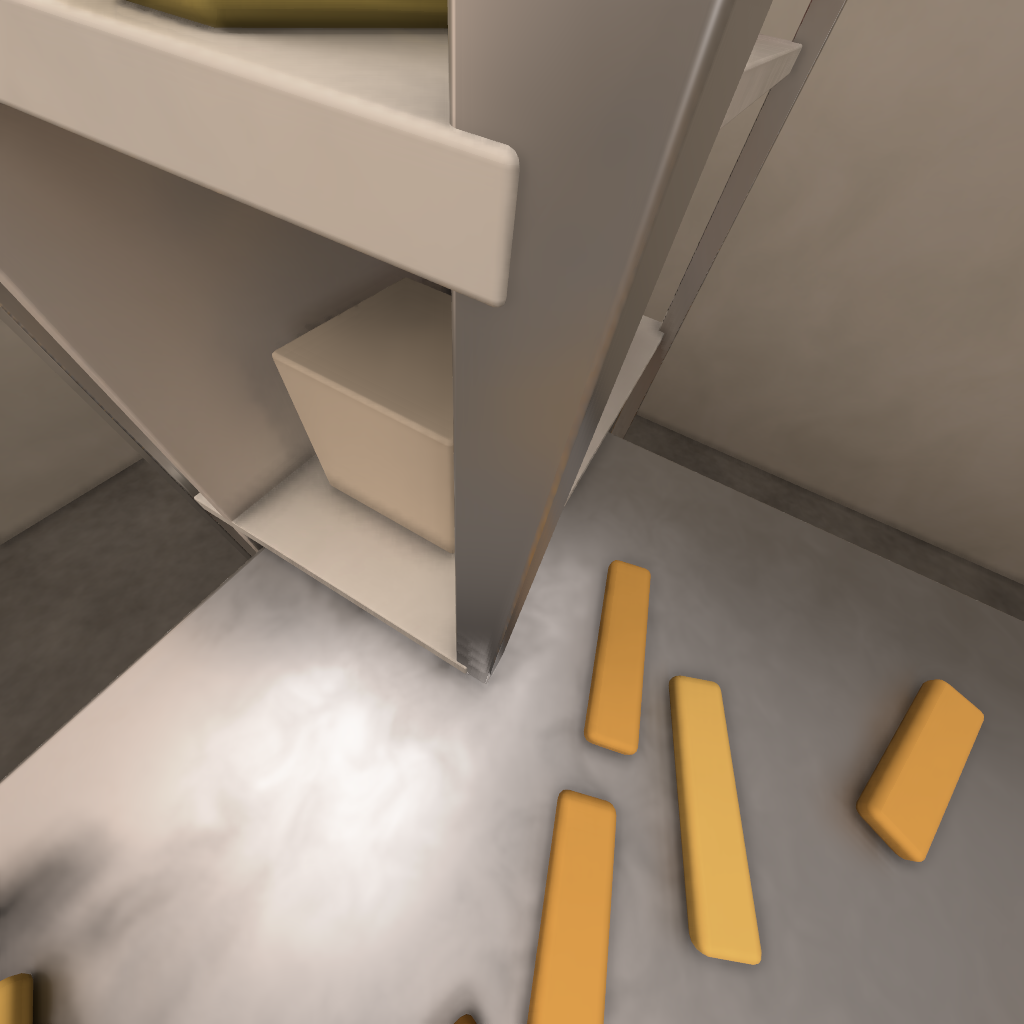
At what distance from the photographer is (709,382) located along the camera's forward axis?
1.801m

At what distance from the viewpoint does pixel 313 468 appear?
571 mm

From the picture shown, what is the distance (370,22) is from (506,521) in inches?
7.00

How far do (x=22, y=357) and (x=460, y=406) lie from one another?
1858 mm

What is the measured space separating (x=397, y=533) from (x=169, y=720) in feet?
1.016

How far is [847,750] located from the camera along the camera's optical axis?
46.7cm

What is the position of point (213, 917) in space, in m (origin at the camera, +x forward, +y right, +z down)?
(0.328, -0.262, 0.356)

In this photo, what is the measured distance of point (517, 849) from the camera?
0.377 meters

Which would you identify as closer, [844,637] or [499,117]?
[499,117]

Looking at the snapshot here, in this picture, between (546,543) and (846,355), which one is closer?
(546,543)

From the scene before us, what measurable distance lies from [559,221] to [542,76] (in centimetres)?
1.9

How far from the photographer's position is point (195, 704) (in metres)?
0.413

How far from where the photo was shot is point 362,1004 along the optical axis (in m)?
0.312

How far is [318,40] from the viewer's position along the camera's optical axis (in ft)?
0.343

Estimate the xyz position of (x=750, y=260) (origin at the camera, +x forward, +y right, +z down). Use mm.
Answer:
(1417, 904, -953)

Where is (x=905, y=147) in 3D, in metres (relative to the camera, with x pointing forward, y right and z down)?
(1.081, 1.138, -1.054)

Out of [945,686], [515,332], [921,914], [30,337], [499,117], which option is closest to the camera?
[499,117]

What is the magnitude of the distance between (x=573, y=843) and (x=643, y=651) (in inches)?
8.38

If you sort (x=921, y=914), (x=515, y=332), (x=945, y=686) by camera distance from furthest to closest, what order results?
(x=945, y=686)
(x=921, y=914)
(x=515, y=332)

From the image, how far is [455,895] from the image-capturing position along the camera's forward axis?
0.354 m

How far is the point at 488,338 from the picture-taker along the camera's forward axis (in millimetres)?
102

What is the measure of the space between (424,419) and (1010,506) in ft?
8.170

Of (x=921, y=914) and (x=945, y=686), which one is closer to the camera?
(x=921, y=914)
